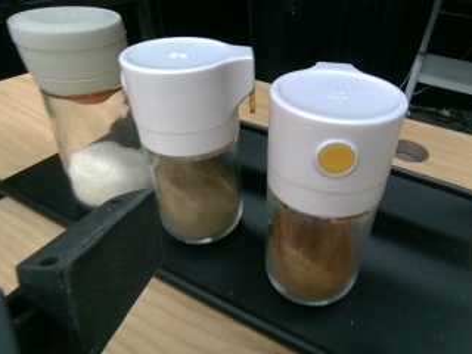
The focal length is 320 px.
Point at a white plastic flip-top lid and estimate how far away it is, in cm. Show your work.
Pixel: (339, 108)
Opposite edges: (268, 138), (395, 143)
Apparent size = √((395 - 268)² + (143 - 138)²) = 127 px
Physical size ≈ 5.3 cm
Distance = focal length × physical size / apparent size = 320 × 5.3 / 127 = 13.4 cm
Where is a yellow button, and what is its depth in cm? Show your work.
Pixel: (337, 154)
Opposite edges: (317, 159), (354, 159)
Apparent size = 354 - 317 = 37 px
Physical size ≈ 1.4 cm
Distance = focal length × physical size / apparent size = 320 × 1.4 / 37 = 12.1 cm
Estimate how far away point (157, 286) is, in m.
0.212
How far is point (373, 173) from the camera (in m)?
0.134
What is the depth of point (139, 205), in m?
0.082
